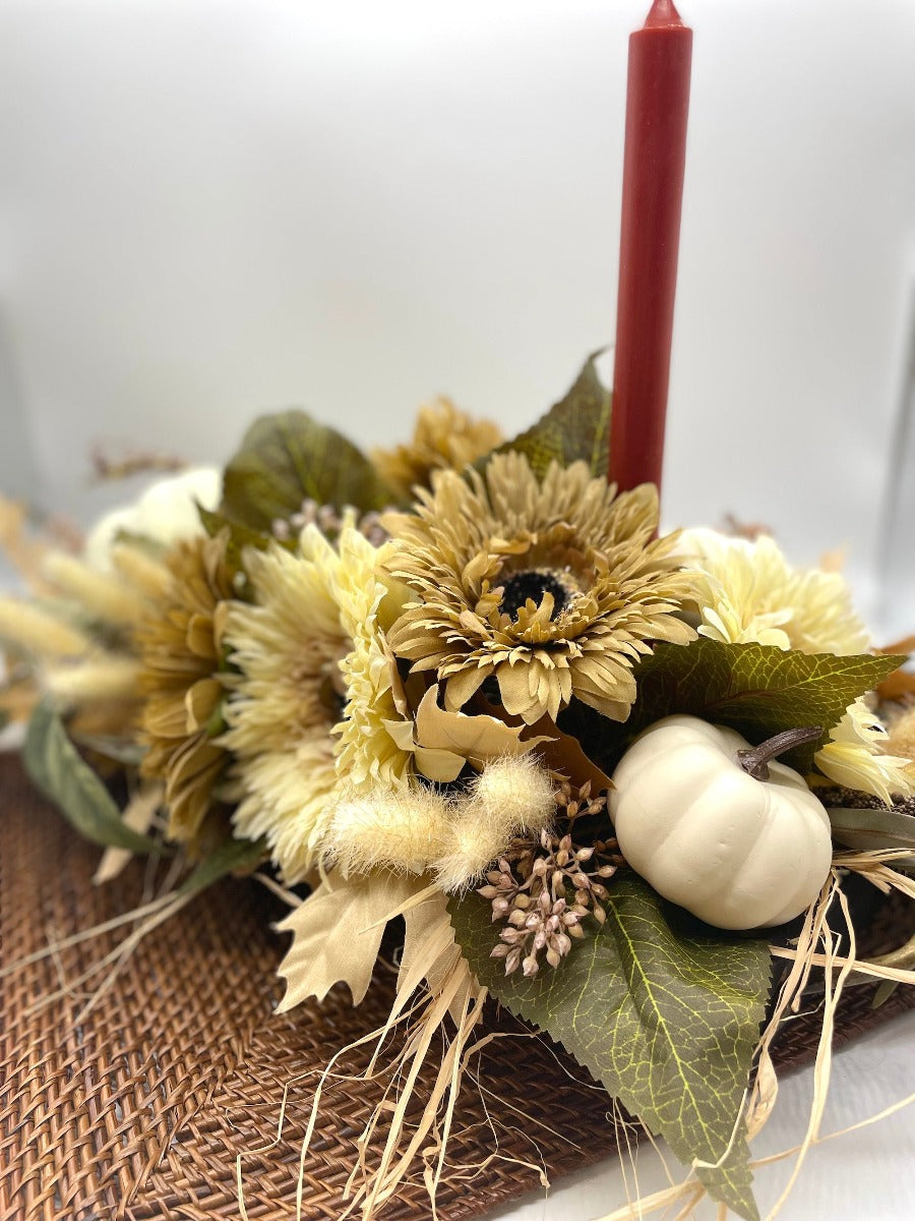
the white pumpkin @ (719,825) further from lens than the artificial sunflower @ (185,680)
Reply YES or NO. -> NO
Tell me how far into the scene the cream chrysanthemum @ (286,697) sits, measured from the camera. -> approximately 53.2 cm
Depth reading at the green leaf with veins @ (736,694)? -> approximately 47.6 cm
Which is nearer to the camera, would you say: the dried tan leaf @ (455,739) or point (719,23)? -> the dried tan leaf @ (455,739)
What is the distance between the dried tan leaf @ (455,739) and the white pumpkin @ (719,825), measured point to point? -> approximately 8.3 cm
does point (752,629) exceed 20 cm in distance from the camera
Reply YES or NO. -> YES
How far does the camera sit from point (310,625)? -> approximately 53.3 cm
In three-dimensional space, how far apart are the artificial sunflower @ (185,680) and the cream chrysanthemum @ (286,697)? -> approximately 4.0 cm
